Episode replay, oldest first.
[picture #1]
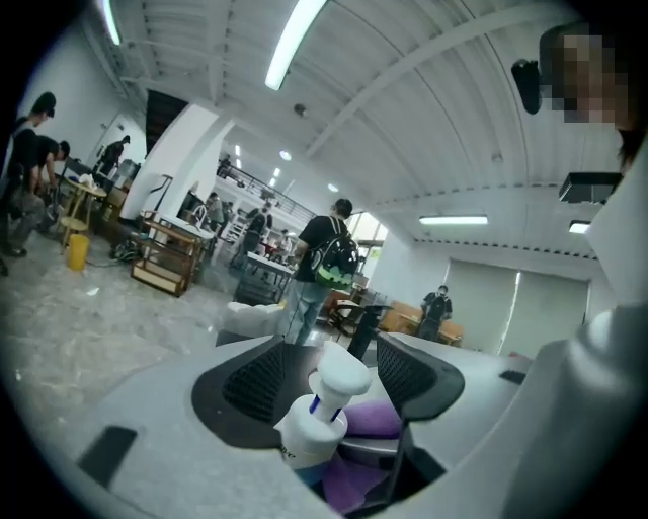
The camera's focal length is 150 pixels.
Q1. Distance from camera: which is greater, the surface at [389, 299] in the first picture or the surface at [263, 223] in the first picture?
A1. surface at [389, 299] in the first picture

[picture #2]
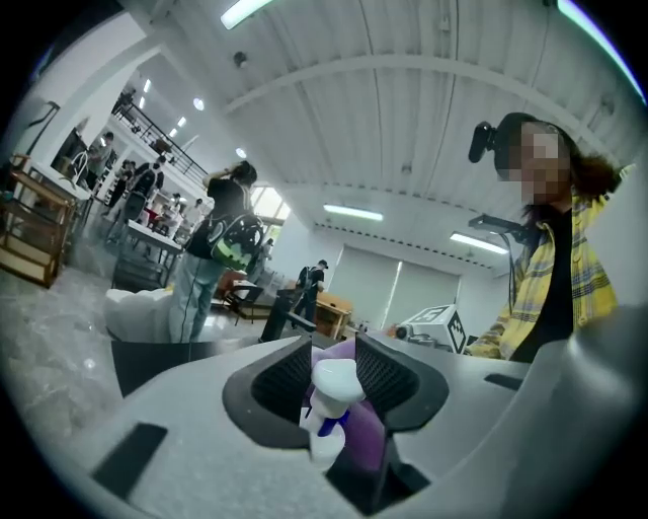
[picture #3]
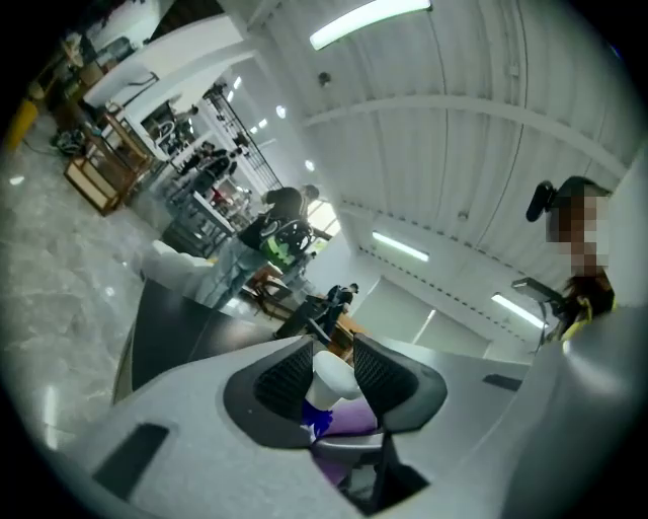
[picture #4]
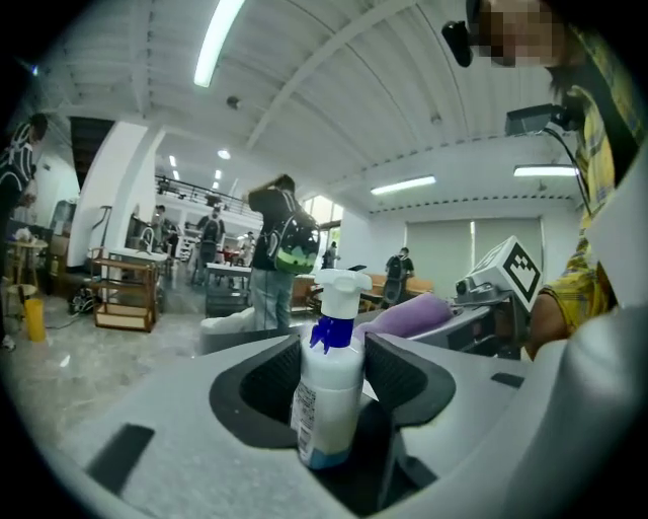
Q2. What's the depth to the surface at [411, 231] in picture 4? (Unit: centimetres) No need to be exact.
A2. 399

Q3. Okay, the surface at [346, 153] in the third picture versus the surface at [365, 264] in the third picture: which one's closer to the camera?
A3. surface at [346, 153] in the third picture

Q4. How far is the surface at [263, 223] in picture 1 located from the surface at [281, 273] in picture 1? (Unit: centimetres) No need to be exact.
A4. 132

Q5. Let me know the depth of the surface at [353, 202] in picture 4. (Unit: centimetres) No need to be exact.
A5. 411

